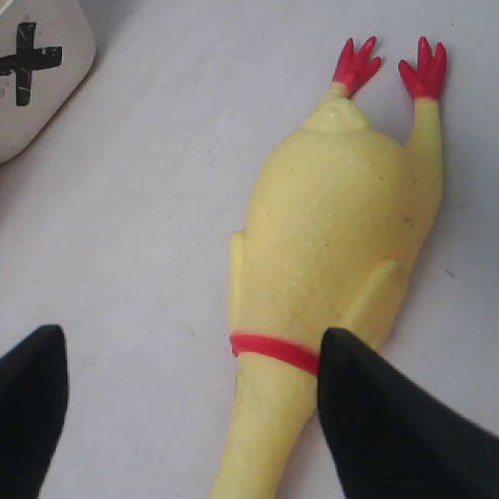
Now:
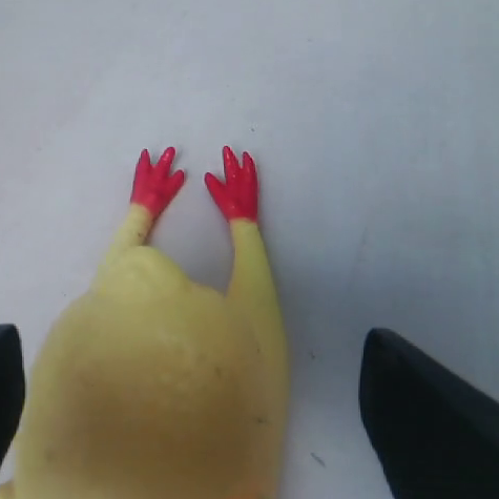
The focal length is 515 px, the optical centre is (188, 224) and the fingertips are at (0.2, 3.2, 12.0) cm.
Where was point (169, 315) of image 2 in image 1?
[353, 141]
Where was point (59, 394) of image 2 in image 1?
[276, 179]
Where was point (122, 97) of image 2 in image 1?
out of view
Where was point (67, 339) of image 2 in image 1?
[284, 151]
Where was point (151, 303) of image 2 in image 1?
[342, 133]
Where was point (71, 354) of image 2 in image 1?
[285, 158]
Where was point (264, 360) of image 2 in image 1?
[419, 189]
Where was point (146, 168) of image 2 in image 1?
[349, 54]
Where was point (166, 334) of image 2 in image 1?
[349, 152]
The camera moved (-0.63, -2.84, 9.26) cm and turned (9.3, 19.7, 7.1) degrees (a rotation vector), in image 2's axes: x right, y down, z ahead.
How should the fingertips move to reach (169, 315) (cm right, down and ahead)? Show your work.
Match in image 1: (353, 141)
Lens distortion: small
Corrected for the turn = (353, 141) rotated by (-9.3, -19.7, -7.1) degrees = (164, 220)
Disparity in y = 220 - 315 = -95 px
Pixels from centre = 220 - 224 = -4 px
Depth = (focal length · move down - pixels from centre · move ahead) / disparity = (515 · (-2.84) - (-4) · 9.26) / (-95) = (-1462.6 - (-37.04)) / (-95) = -1425.56 / (-95) = 15.0 cm
Right of the camera = (x - centre x) · depth / focal length = (169 - 188) · 15.0 / 515 = -0.6 cm
Down from the camera = (y - centre y) · depth / focal length = (315 - 224) · 15.0 / 515 = 2.7 cm
Offset = (right, down, depth) - fingertips = (-0.6, 2.7, 15.0) - (0.2, 3.2, 12.0) = (-0.8, -0.5, 3.0) cm
Would closing now pinch that exact spot? no
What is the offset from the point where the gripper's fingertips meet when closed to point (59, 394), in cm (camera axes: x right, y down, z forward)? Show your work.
Match in image 1: (276, 179)
Lens distortion: small
Corrected for the turn = (276, 179) rotated by (-9.3, -19.7, -7.1) degrees = (96, 264)
Disparity in y = 264 - 394 = -130 px
Pixels from centre = 264 - 224 = 40 px
Depth = (focal length · move down - pixels from centre · move ahead) / disparity = (515 · (-2.84) - 40 · 9.26) / (-130) = (-1462.6 - 370.4) / (-130) = -1833 / (-130) = 14.1 cm
Right of the camera = (x - centre x) · depth / focal length = (59 - 188) · 14.1 / 515 = -3.5 cm
Down from the camera = (y - centre y) · depth / focal length = (394 - 224) · 14.1 / 515 = 4.7 cm
Offset = (right, down, depth) - fingertips = (-3.5, 4.7, 14.1) - (0.2, 3.2, 12.0) = (-3.7, 1.5, 2.1) cm
Would closing now pinch that exact spot? no
